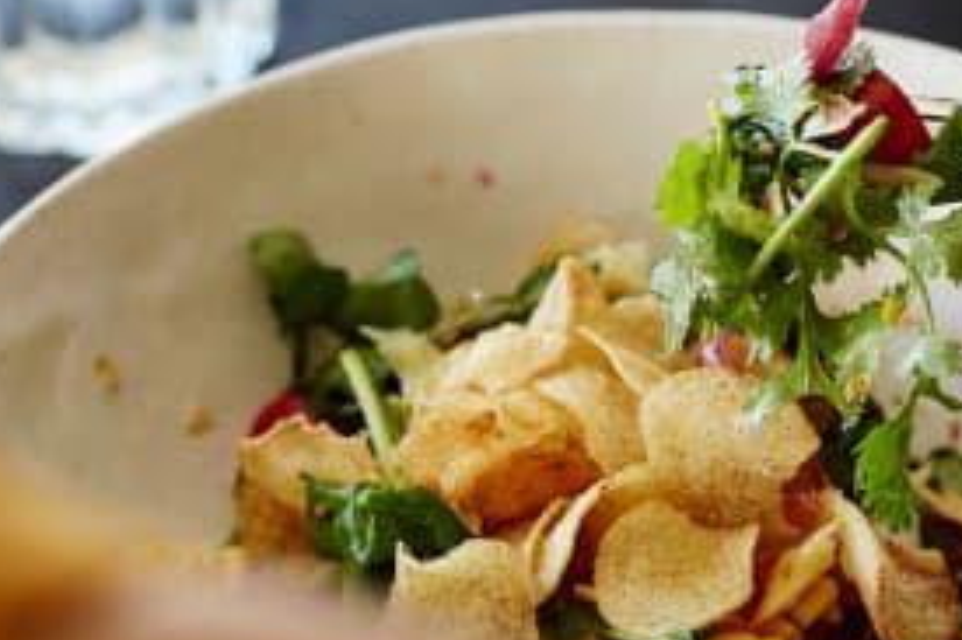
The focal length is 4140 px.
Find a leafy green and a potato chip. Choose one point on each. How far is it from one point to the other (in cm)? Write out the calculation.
Leafy green: at (816, 239), depth ≈ 67.9 cm
Potato chip: at (494, 452), depth ≈ 70.6 cm
Gap in the image plane ≈ 6.5 cm
Depth gap = 70.6 - 67.9 = 2.7 cm
Distance = √(gap in the image plane² + depth gap²) = √(6.5² + 2.7²) = 7.0 cm
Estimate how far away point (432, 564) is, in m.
0.682
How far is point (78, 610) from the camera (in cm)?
36.9
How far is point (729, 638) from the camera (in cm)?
68.9
